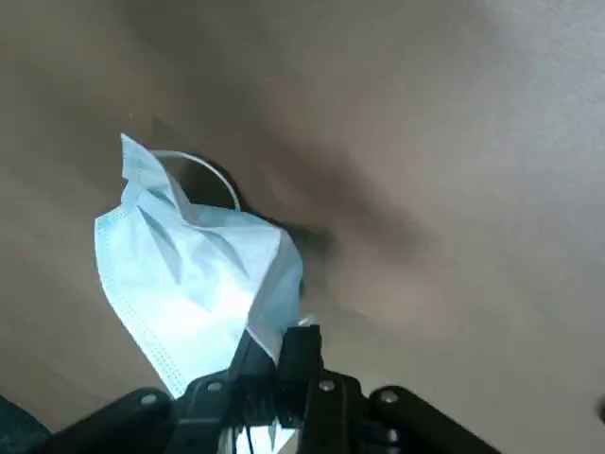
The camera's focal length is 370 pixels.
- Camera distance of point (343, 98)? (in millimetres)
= 147
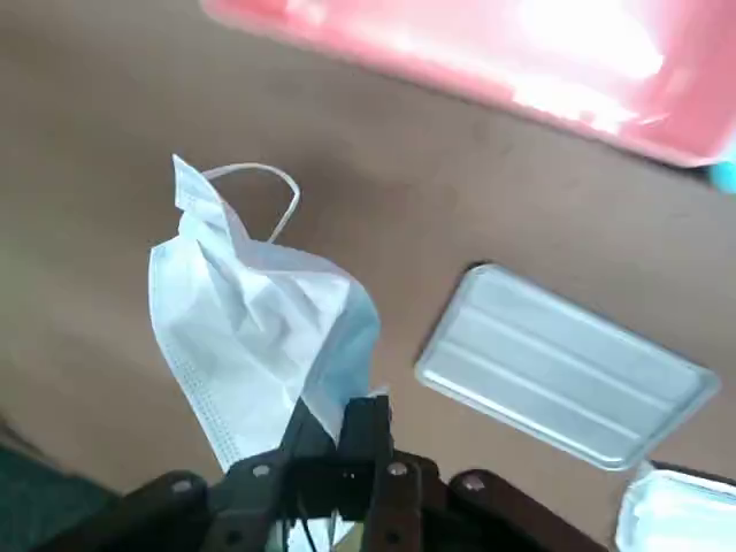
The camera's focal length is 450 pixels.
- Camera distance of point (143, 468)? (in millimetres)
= 694
